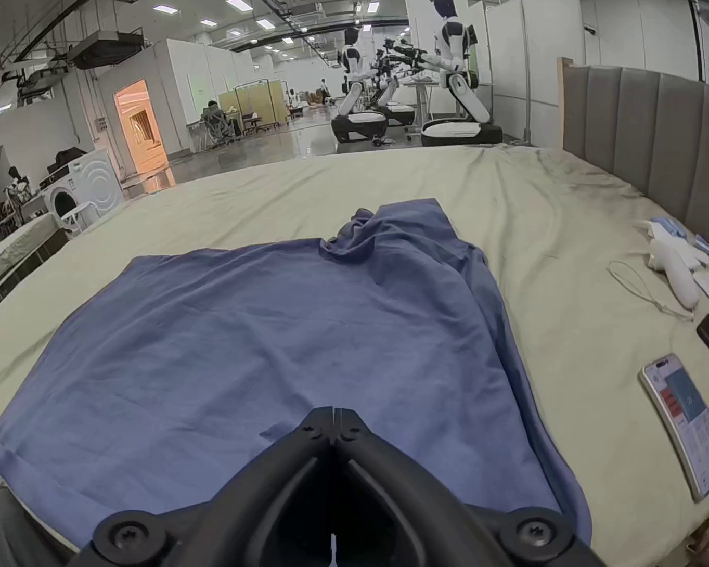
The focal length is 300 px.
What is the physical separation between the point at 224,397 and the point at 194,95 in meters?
8.349

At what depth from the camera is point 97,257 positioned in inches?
22.56

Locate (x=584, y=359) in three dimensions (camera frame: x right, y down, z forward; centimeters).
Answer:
(22.0, 7.0, 22.2)

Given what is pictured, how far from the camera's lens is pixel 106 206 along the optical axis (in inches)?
83.11

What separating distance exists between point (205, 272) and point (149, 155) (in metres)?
8.312

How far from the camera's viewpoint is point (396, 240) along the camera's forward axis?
350 millimetres

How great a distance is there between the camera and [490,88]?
330.7 cm

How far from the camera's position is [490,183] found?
60.3cm

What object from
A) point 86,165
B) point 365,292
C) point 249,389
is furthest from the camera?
point 86,165

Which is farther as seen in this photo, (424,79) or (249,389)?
(424,79)

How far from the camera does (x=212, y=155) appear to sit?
5385mm

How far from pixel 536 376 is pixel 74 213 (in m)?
2.782

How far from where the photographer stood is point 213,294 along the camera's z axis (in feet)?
1.178

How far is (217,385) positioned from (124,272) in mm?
396

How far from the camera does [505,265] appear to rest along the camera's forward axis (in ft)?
1.153

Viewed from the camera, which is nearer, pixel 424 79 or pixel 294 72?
pixel 424 79

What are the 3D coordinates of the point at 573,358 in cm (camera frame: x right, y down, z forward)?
(20.8, 6.8, 22.6)

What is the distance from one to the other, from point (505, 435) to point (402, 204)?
33.7 cm

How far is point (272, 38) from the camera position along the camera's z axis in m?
5.818

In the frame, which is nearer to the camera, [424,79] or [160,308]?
[160,308]

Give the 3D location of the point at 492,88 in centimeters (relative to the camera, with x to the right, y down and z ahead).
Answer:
(194.8, -266.4, 325.2)

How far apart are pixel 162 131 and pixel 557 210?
8198 mm

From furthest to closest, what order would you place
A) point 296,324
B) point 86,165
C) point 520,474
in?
point 86,165 > point 296,324 > point 520,474
